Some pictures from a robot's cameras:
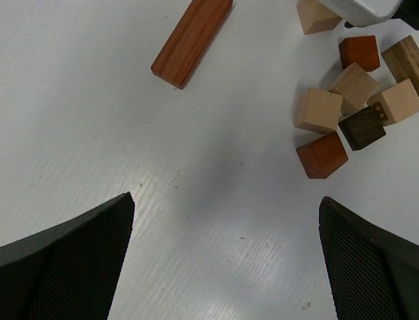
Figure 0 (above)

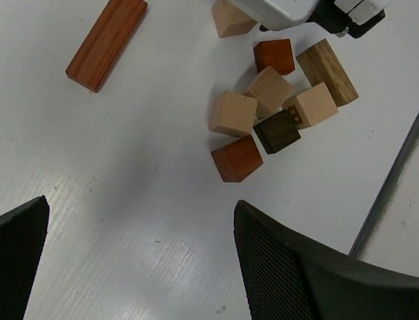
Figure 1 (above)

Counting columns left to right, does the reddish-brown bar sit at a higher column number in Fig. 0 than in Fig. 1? Yes
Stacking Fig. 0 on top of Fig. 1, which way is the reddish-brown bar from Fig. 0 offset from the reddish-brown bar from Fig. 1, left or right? Right
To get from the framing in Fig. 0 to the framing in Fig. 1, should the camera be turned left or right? Right
